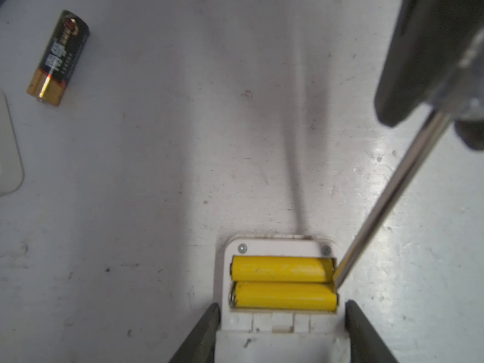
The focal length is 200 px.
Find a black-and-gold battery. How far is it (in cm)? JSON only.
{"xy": [58, 58], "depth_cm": 10.2}
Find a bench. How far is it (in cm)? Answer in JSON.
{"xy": [150, 202], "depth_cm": 10.1}
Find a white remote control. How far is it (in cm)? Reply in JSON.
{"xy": [280, 342], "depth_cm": 8.1}
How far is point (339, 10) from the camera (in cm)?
10.8
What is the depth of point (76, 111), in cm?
10.5
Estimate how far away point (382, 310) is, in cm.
9.6
